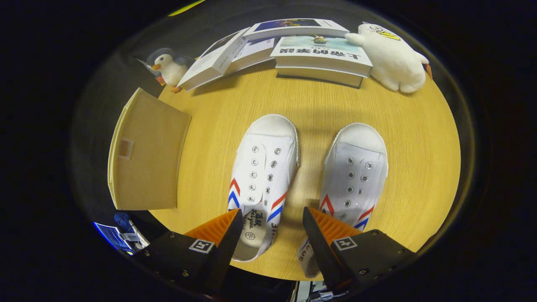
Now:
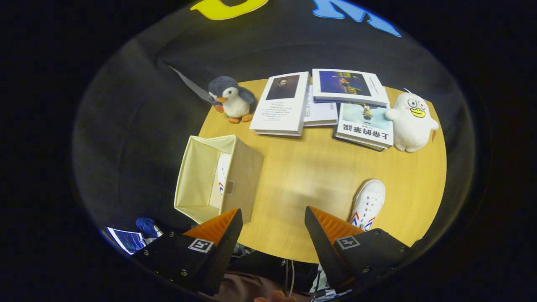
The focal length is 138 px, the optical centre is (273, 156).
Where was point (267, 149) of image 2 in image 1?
[196, 109]
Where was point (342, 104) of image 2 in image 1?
[283, 37]
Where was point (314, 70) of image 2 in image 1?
[255, 24]
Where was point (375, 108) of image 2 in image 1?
[332, 38]
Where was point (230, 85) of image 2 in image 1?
[164, 53]
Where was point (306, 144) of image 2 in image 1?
[240, 90]
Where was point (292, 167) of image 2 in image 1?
[219, 124]
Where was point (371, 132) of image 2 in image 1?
[328, 52]
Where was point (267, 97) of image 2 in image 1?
[203, 56]
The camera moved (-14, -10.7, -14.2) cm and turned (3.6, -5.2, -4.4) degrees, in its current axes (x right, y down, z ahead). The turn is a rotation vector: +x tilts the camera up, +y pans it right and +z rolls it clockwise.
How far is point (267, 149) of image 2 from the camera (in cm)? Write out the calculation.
In image 1: (196, 109)
Lens distortion: too large to triangulate
Depth by eye ≈ 46.3 cm
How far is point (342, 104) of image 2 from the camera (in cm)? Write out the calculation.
In image 1: (283, 37)
Lens distortion: too large to triangulate
Depth by eye ≈ 33.9 cm
